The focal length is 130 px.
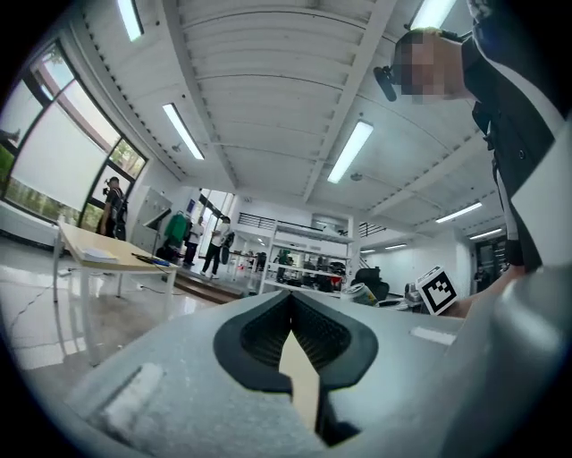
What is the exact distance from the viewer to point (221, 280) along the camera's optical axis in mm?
3102

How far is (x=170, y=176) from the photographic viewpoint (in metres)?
2.962

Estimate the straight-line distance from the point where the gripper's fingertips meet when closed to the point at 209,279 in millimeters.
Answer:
3598

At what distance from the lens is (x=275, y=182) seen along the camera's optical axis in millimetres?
3173

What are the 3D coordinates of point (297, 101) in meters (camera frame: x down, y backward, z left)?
(-1.502, -1.304, -0.112)

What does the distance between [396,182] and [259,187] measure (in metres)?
3.219

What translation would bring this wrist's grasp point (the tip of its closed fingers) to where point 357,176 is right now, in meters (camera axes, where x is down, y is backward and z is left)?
(-0.792, -1.771, -1.053)

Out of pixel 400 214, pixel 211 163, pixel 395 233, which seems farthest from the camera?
pixel 395 233

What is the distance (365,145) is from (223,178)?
330.5 cm

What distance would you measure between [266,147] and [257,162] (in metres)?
0.494

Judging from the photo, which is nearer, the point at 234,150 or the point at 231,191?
the point at 234,150

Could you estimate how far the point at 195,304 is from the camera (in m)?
1.806

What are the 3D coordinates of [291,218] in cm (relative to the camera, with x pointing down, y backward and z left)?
(-24.1, -537.8, -15.5)

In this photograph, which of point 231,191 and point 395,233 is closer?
point 231,191

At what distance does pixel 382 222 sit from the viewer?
138.77 inches

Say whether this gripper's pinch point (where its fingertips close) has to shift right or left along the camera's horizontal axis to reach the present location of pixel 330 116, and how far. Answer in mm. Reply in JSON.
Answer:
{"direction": "right", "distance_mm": 532}

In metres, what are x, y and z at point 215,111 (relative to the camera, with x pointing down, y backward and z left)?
(-1.684, -1.509, 1.070)

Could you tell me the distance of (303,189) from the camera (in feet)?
10.602

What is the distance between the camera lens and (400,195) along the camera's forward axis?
7.702 feet

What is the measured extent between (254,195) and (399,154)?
10.710ft

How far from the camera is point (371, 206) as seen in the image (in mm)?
3242

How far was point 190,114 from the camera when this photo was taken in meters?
1.515

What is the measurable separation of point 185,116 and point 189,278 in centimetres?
316.5

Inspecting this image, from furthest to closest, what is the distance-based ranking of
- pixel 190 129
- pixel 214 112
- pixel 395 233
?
pixel 395 233, pixel 190 129, pixel 214 112

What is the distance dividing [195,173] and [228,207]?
205.6cm

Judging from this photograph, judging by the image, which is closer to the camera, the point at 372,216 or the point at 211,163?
the point at 211,163

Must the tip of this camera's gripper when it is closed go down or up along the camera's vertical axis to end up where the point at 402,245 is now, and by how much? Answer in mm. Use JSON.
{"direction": "down", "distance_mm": 753}
